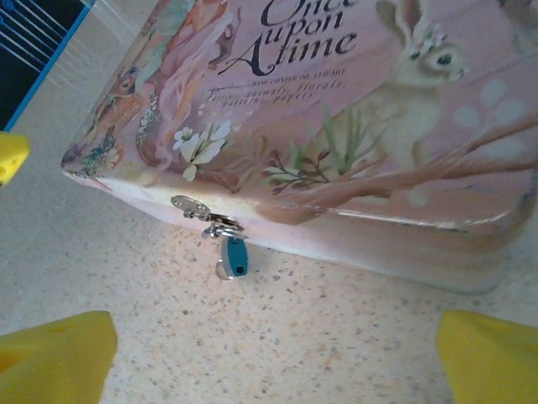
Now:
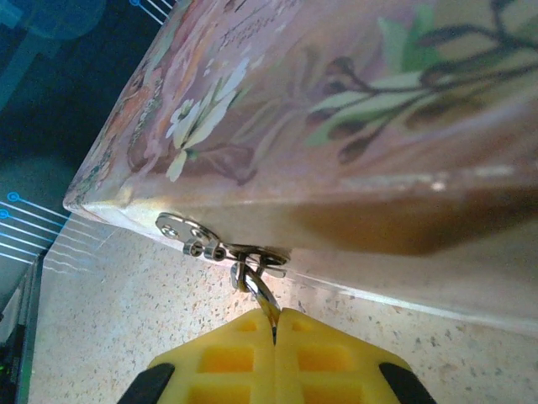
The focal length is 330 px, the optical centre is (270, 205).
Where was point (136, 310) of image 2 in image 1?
[79, 290]
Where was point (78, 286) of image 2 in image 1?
out of view
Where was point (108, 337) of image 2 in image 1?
hidden
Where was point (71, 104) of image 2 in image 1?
out of view
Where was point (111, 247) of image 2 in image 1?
[19, 263]
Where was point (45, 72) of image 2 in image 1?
out of view
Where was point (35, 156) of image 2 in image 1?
out of view
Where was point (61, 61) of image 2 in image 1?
out of view
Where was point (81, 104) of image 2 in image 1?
out of view
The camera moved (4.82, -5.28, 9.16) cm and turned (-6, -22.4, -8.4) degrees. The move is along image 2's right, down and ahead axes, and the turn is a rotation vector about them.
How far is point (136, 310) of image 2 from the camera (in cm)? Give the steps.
Same point in image 1: (79, 290)
Lens distortion: small
With the camera's turn undone = (79, 290) rotated by (6, 22.4, 8.4) degrees = (221, 229)
Parallax in x = 221 - 136 = 85 px
Pixels from centre = 221 - 270 = -49 px
Depth = (focal length * move right - pixels from centre * move ahead) / parallax = (330 * 4.82 - (-49) * 9.16) / 85 = (1590.6 - (-448.84)) / 85 = 2039.44 / 85 = 24.0 cm
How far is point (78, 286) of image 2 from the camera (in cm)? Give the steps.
Same point in image 1: out of view, so can't triangulate
Estimated depth ≈ 37.5 cm
